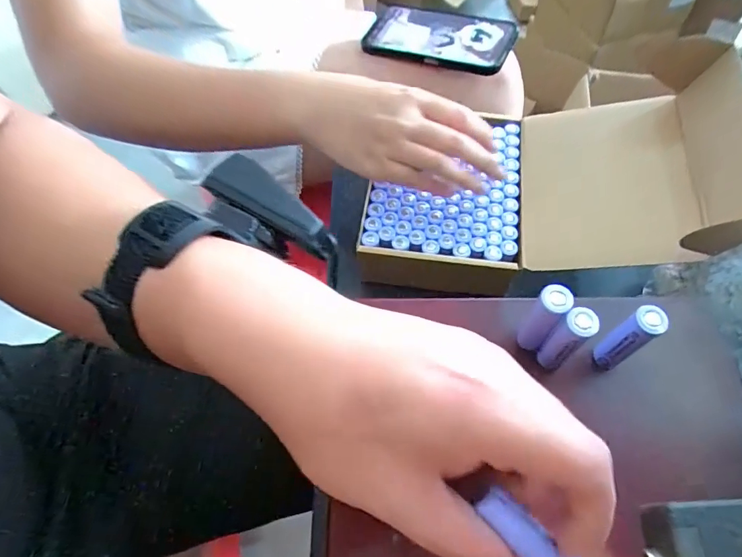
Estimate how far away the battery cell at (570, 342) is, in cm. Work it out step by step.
Edge pixels: (539, 365), (593, 311)
Actual size ≈ 3.6 cm
Size in the image = √((593 - 539)² + (365 - 311)²) = 76 px
Focal length ≈ 440 px
Distance = focal length × actual size / size in the image = 440 × 3.6 / 76 = 20.8 cm
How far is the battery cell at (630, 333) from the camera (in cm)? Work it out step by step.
Edge pixels: (592, 362), (665, 312)
Actual size ≈ 4.3 cm
Size in the image = √((665 - 592)² + (362 - 312)²) = 88 px
Distance = focal length × actual size / size in the image = 440 × 4.3 / 88 = 21.5 cm
